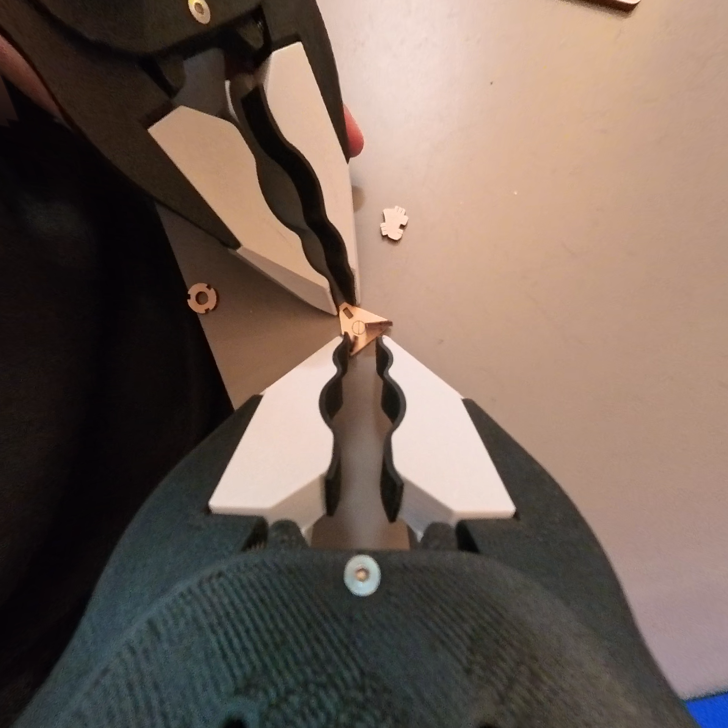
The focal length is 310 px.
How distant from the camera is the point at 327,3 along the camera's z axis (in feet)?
0.533

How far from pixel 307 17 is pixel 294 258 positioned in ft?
0.265

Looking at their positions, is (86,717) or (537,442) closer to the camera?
(86,717)

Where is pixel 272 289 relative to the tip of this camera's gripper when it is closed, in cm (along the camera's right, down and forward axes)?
(-5.2, -2.8, 2.2)

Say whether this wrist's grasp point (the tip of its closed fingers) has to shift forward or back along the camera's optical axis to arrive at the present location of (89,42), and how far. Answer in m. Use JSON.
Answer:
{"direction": "back", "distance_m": 0.076}

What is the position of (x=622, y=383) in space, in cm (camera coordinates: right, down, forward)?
(14.1, 1.0, 16.6)

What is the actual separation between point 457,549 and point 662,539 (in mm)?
192

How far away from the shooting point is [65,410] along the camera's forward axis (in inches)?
5.48

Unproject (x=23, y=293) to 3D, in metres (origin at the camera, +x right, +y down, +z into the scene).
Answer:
(-0.145, -0.030, 0.130)

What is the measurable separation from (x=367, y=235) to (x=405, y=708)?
17.5 cm

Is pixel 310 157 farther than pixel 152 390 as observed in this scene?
No

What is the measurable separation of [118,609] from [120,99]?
0.394 feet

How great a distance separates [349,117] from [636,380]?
0.199 metres

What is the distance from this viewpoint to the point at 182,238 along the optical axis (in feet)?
0.577

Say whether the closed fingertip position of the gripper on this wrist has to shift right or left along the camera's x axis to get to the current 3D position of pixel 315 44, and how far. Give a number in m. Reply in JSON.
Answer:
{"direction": "left", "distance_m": 0.018}

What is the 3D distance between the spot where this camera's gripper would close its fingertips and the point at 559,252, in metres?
0.115

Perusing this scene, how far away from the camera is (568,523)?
0.201 feet

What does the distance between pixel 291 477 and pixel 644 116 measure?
238 millimetres

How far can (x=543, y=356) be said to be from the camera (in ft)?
0.552

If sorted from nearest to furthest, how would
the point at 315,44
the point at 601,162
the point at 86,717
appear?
the point at 86,717, the point at 315,44, the point at 601,162

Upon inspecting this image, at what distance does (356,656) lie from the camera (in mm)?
42

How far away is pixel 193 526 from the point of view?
60 millimetres

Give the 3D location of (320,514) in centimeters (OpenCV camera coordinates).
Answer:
(-1.1, 3.6, 7.4)

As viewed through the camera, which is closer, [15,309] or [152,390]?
[15,309]

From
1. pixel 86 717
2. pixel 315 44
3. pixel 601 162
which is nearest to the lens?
pixel 86 717

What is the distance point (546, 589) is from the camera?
2.03 inches

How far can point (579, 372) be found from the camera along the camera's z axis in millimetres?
167
